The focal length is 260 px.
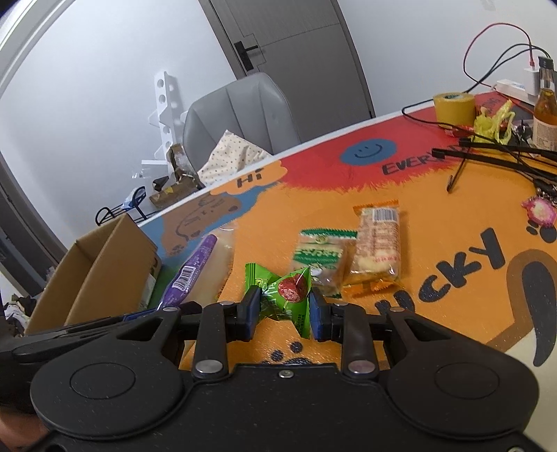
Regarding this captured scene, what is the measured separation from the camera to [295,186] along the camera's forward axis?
15.62 inches

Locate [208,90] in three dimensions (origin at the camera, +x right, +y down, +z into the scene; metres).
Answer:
(-0.561, -0.998, 1.627)

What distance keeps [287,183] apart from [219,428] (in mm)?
390

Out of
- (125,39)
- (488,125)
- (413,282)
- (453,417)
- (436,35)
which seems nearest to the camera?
(453,417)

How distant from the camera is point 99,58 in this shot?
127.5 centimetres

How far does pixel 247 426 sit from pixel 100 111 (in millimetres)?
2321

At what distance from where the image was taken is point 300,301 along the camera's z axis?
128 mm

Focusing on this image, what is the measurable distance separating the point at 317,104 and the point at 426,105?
146.8cm

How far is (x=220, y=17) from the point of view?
51.35 inches

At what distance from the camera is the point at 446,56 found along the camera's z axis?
692 mm

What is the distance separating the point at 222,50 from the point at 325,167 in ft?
5.395

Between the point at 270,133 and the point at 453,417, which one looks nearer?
the point at 453,417

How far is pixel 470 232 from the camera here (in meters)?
0.207

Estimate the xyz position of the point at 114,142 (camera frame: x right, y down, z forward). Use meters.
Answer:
(-1.409, -0.710, 1.707)

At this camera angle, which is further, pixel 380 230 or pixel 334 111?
pixel 334 111

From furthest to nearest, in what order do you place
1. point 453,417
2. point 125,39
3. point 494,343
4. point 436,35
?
point 125,39 > point 436,35 > point 494,343 > point 453,417

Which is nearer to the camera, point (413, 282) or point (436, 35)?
point (413, 282)

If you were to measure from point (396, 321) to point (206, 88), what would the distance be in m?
1.954

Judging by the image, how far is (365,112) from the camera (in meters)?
1.843

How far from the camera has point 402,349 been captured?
0.067 m

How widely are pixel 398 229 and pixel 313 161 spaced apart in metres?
0.248

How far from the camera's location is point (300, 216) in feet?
1.090

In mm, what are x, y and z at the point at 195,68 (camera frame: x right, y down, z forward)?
(-643, -1145, 1512)
